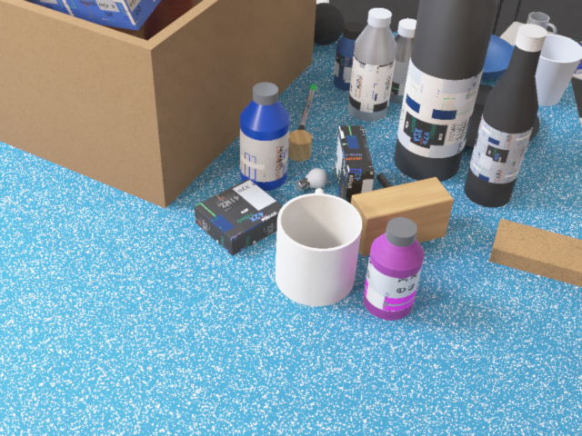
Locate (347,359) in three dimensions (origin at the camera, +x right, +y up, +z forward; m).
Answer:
(0.058, -0.144, 0.781)

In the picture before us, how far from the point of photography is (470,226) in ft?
3.073

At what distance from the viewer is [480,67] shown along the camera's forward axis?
2.952 feet

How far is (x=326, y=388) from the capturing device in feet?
2.474

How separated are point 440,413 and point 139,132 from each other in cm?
45.0

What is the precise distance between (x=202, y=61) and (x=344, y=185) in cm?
22.3

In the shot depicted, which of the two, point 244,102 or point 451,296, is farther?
point 244,102

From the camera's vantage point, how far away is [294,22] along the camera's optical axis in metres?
1.088

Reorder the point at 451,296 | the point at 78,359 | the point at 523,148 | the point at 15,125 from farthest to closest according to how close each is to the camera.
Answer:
the point at 15,125 > the point at 523,148 > the point at 451,296 > the point at 78,359

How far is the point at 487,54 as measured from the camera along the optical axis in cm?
122.7

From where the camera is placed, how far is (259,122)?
90.7 cm

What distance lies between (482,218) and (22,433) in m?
0.578

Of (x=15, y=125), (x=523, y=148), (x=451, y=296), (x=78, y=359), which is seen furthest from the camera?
(x=15, y=125)

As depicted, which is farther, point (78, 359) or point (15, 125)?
point (15, 125)

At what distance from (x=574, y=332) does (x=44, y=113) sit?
2.191 feet

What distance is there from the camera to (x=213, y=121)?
38.22 inches

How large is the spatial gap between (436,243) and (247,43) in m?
0.350

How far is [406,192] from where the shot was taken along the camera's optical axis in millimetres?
884

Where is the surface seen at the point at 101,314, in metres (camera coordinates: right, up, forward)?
(-0.201, -0.103, 0.811)

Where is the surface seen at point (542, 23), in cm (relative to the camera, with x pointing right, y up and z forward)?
(82.7, 64.2, 251.9)

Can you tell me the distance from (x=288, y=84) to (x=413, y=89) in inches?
10.72

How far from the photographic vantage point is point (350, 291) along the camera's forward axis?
850mm

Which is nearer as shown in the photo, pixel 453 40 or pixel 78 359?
pixel 78 359
